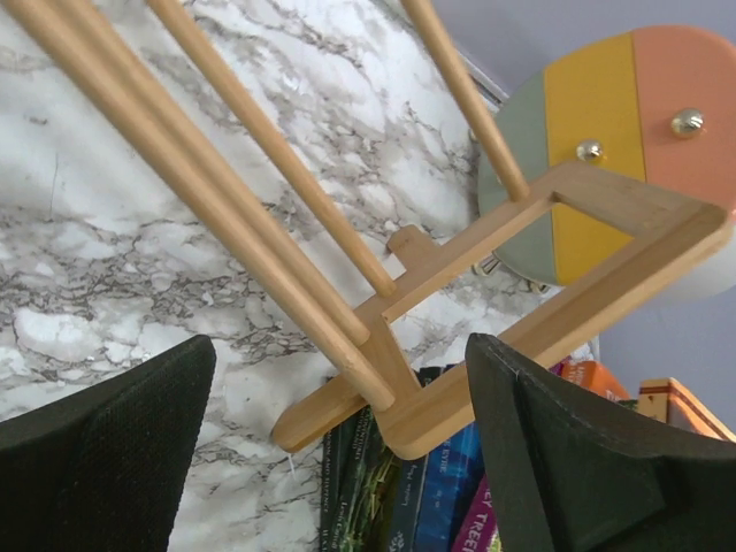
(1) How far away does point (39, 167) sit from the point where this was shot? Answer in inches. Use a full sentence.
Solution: Seen from the camera, point (39, 167) lies at a depth of 9.7 inches.
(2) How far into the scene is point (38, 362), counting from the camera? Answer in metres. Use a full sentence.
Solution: Seen from the camera, point (38, 362) lies at a depth of 0.235 metres.
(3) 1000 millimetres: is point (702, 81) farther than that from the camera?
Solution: No
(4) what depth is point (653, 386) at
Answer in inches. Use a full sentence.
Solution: Point (653, 386) appears at a camera distance of 10.9 inches.
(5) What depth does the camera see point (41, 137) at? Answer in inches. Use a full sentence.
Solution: Along the camera's viewing axis, point (41, 137) is 9.8 inches out.
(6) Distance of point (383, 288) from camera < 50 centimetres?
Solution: Yes
